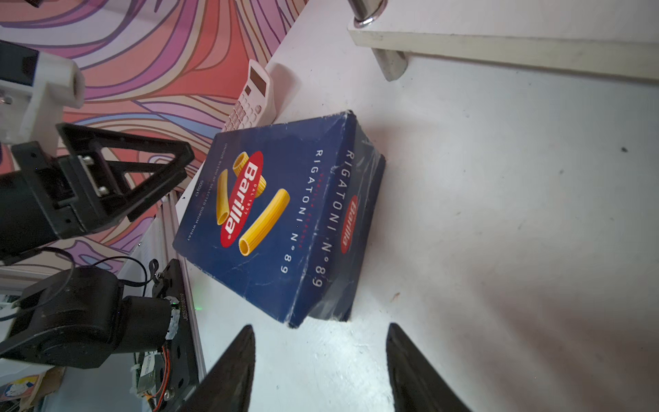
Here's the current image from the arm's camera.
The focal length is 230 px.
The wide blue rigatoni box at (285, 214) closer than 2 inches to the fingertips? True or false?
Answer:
false
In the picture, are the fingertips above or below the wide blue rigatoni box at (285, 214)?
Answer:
below
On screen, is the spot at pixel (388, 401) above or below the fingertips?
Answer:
below
